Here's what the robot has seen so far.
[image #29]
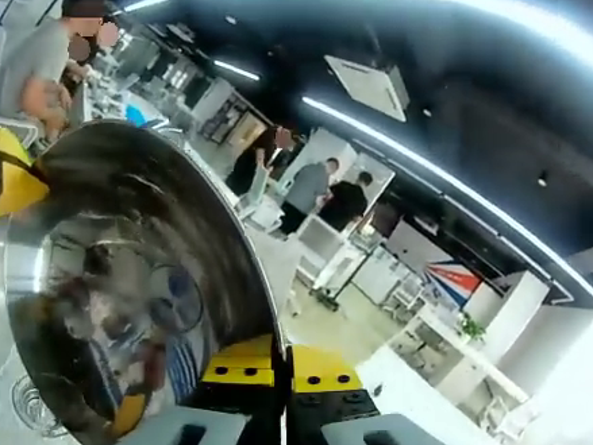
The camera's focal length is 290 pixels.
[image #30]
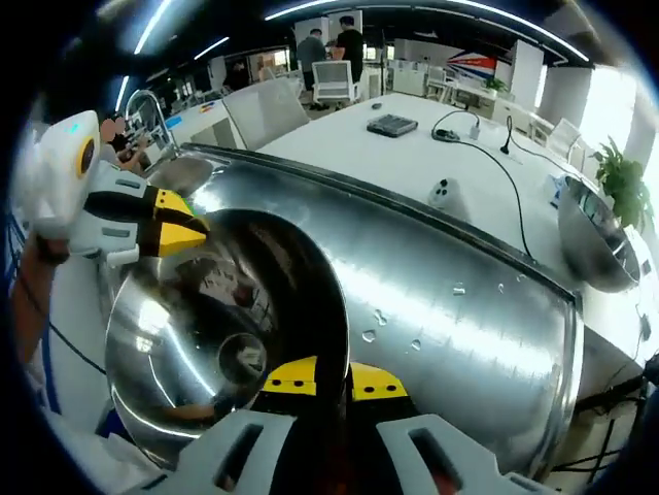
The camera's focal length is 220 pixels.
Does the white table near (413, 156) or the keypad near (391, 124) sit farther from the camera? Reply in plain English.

The more distant is the keypad.

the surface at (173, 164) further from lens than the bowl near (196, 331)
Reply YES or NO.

YES

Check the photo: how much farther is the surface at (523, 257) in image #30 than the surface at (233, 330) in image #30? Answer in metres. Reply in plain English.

It's 0.06 meters farther away.

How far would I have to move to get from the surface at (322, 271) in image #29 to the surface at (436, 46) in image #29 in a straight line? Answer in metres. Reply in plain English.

Approximately 2.40 meters.

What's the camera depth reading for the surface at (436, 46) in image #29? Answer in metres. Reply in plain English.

Close to 2.05 meters.

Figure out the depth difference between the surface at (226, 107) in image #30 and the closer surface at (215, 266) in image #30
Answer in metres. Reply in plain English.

The gap is 0.56 meters.

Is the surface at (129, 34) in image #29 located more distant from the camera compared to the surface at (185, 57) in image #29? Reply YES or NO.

NO

